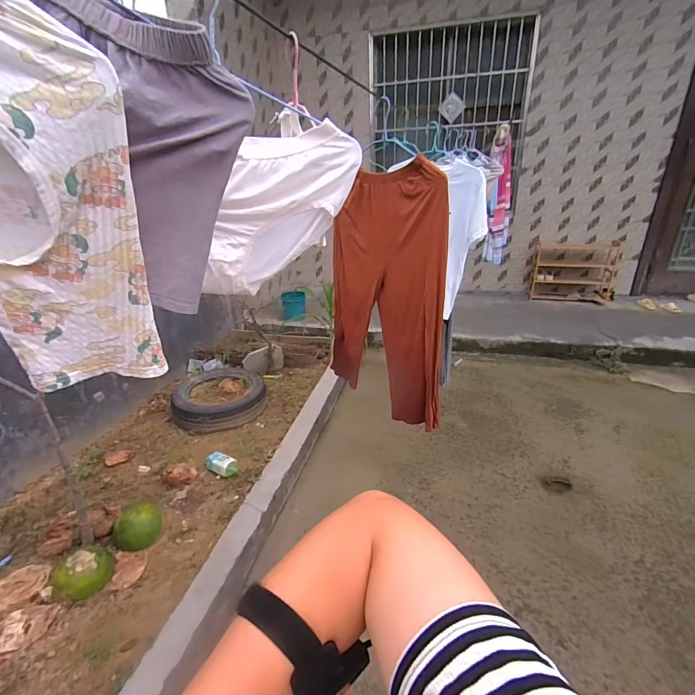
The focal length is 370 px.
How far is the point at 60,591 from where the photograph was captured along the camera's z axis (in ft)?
5.038

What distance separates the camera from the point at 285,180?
0.551 m

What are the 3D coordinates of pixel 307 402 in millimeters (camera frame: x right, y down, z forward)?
(-287, 394, 2593)

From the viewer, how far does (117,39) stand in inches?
12.65

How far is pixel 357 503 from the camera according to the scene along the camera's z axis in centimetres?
31.4

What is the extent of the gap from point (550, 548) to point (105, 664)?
5.726 feet

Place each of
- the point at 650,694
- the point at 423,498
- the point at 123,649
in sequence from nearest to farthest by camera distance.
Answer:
the point at 650,694, the point at 123,649, the point at 423,498

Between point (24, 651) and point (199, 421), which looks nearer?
point (24, 651)

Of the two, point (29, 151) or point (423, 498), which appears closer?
point (29, 151)

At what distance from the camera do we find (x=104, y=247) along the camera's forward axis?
13.50 inches

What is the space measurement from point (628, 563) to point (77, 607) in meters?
2.210

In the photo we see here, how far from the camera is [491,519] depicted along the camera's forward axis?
175.2 cm

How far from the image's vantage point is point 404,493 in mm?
1988

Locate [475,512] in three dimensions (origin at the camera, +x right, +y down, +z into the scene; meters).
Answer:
(0.638, 0.820, 1.816)

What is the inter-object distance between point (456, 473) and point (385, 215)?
1.552m

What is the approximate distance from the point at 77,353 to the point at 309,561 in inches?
12.77

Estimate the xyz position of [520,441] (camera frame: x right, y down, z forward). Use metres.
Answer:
(1.035, 0.559, 2.178)

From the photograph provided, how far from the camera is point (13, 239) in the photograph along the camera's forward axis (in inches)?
12.42

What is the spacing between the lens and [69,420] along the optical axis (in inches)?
91.87

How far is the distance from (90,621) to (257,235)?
5.585 ft

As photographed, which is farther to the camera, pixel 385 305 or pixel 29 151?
pixel 385 305

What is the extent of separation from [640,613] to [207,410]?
7.648 ft

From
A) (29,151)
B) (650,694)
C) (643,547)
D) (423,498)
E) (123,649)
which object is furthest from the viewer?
(423,498)
